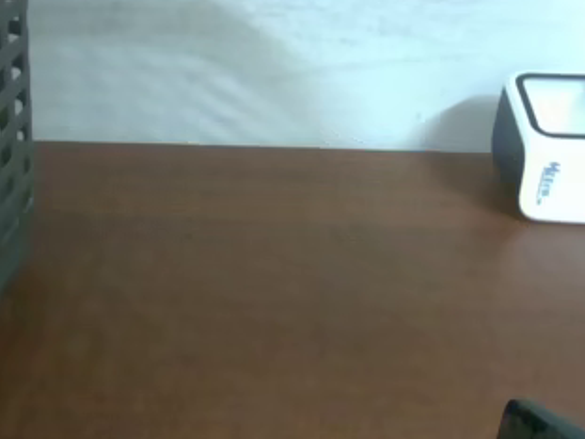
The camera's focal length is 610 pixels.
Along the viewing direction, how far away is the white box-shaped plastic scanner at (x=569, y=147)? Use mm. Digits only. 501
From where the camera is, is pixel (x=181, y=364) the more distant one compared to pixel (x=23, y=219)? No.
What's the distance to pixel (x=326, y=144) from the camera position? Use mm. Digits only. 639
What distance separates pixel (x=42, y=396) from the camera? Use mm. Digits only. 316
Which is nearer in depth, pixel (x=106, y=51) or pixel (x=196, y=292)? pixel (x=196, y=292)
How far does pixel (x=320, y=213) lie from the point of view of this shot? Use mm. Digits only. 516
